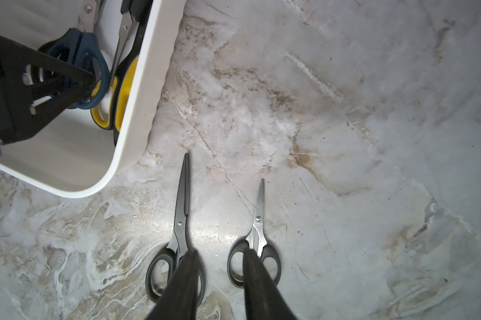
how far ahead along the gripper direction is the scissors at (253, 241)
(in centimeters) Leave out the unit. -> 8
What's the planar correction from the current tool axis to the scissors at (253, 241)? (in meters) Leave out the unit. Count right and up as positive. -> (+0.03, -0.09)
